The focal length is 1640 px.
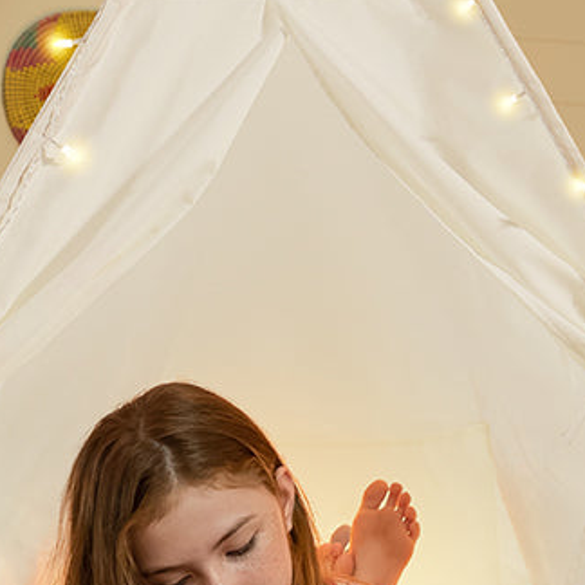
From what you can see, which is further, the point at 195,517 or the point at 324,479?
the point at 324,479

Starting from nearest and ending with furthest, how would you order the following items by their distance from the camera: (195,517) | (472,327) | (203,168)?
(195,517) → (203,168) → (472,327)

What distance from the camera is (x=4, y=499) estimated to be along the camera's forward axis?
6.89ft

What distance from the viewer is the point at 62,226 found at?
179 cm

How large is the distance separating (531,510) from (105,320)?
640 millimetres

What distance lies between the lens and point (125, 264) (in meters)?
1.89

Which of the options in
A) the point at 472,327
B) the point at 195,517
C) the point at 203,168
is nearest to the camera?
the point at 195,517

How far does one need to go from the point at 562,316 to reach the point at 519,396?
457mm

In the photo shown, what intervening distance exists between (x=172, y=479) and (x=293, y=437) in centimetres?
86

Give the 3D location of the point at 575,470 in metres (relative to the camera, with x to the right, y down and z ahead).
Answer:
(0.37, 0.23, 2.14)

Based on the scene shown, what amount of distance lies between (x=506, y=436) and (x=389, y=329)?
28cm

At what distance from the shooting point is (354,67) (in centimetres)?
188

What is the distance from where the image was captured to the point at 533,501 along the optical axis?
2219 millimetres

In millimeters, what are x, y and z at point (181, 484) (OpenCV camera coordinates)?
(-112, 194, 1653)

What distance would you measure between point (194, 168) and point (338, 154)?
54 centimetres

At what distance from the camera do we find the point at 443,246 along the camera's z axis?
237 centimetres

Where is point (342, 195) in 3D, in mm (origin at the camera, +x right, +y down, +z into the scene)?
(73, -142, 2434)

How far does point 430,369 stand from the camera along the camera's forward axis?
2.45 meters

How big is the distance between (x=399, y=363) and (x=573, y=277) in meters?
0.71

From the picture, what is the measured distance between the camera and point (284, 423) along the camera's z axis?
2.50 m

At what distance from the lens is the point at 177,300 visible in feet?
7.80

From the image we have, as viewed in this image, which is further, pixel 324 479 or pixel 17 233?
pixel 324 479
